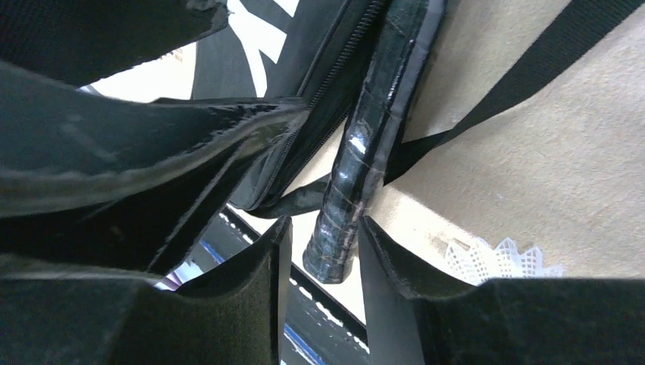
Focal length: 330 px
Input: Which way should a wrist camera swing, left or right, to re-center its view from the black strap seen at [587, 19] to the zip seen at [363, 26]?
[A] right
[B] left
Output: B
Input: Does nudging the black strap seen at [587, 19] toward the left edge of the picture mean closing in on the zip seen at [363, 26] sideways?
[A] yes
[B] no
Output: A
